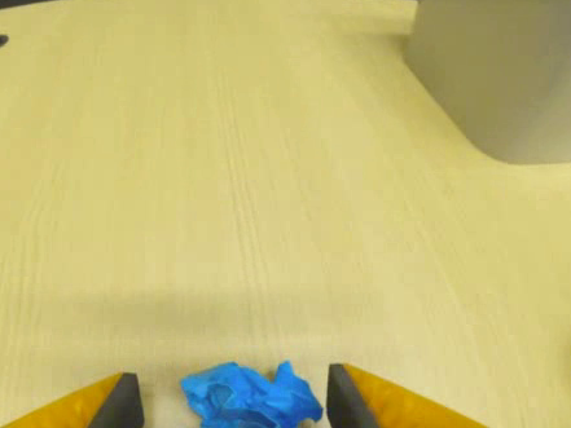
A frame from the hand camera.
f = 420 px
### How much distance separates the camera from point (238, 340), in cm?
18.2 centimetres.

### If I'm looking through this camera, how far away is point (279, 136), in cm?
28.0 centimetres.

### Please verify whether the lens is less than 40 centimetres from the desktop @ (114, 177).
Yes.

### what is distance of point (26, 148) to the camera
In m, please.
0.247 metres.

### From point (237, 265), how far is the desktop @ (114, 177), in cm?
10.2 centimetres.

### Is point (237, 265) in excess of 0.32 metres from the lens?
No.

